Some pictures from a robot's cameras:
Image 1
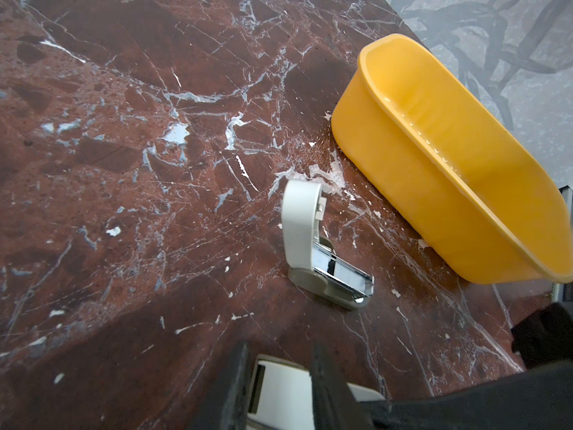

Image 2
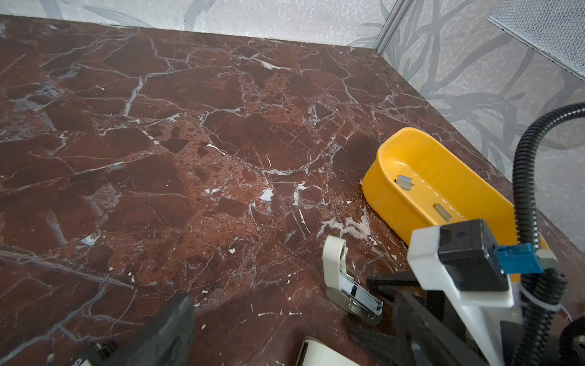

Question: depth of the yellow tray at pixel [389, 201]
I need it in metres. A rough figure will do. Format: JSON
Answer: {"result_m": 0.29}

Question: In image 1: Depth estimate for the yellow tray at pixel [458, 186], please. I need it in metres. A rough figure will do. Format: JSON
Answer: {"result_m": 0.18}

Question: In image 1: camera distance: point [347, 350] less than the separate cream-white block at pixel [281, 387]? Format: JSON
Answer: {"result": false}

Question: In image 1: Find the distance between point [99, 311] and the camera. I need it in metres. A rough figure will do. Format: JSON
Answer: {"result_m": 0.12}

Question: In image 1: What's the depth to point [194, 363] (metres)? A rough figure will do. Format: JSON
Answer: {"result_m": 0.12}

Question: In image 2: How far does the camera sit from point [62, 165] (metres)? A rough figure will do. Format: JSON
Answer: {"result_m": 0.23}

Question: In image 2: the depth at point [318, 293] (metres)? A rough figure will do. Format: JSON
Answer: {"result_m": 0.24}

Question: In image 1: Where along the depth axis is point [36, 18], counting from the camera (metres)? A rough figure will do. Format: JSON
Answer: {"result_m": 0.16}

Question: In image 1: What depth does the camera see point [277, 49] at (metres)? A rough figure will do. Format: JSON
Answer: {"result_m": 0.27}

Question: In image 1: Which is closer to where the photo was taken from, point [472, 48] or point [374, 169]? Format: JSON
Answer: {"result": "point [374, 169]"}

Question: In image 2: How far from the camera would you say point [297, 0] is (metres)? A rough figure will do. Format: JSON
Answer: {"result_m": 0.53}

